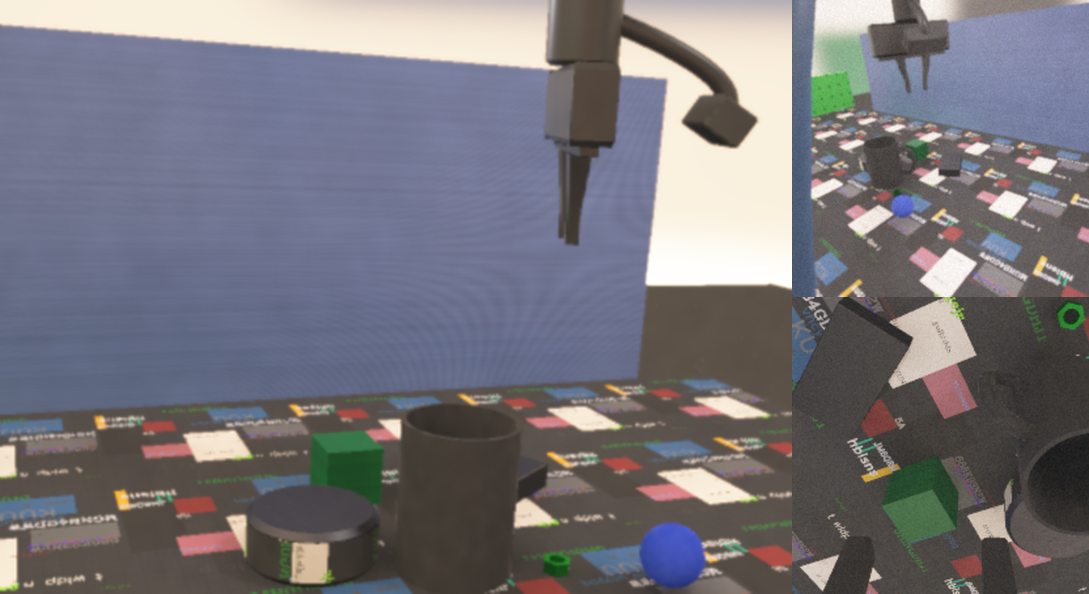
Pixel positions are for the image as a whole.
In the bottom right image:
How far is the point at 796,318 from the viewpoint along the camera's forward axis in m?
0.289

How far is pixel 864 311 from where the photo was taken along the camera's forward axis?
0.273 metres

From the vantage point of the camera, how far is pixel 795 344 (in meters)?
0.300

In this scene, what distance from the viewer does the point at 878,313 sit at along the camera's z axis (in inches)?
11.09

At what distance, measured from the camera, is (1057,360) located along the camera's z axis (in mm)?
280

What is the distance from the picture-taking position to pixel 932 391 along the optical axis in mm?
311
